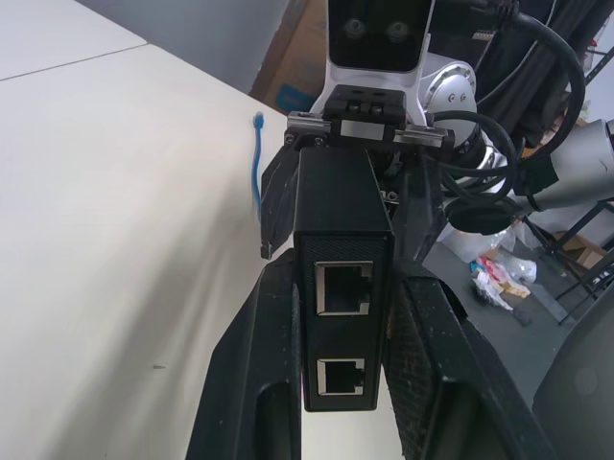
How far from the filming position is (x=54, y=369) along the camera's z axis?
16.9 centimetres

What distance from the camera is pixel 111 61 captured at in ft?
1.427

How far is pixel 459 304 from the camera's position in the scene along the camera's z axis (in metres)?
0.072

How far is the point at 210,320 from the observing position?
0.232 m

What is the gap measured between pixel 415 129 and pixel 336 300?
9.9cm

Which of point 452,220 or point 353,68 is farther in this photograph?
point 452,220

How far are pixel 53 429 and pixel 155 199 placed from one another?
0.570 ft

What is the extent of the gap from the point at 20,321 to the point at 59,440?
0.061 m

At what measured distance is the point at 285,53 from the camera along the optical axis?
111.6 centimetres

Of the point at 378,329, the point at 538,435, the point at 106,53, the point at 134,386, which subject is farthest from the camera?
the point at 106,53

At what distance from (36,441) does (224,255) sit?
6.14 inches

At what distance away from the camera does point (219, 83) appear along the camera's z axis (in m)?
0.551

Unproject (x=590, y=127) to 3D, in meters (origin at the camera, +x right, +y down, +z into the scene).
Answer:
(0.220, -0.081, 0.289)

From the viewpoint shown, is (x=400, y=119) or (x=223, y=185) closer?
(x=400, y=119)

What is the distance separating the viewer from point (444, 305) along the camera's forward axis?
69 millimetres

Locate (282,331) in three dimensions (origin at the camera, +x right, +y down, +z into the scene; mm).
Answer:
(-4, 17, 65)

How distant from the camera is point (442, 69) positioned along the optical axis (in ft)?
0.795

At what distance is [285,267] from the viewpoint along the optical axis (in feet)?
0.274

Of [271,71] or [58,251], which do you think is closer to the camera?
[58,251]

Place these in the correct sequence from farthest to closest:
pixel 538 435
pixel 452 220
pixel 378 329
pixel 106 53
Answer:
1. pixel 106 53
2. pixel 452 220
3. pixel 378 329
4. pixel 538 435

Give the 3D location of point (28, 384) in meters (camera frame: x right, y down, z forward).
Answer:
(-0.119, 0.065, 0.160)

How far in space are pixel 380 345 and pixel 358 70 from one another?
0.391ft

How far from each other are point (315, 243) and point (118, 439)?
147 millimetres
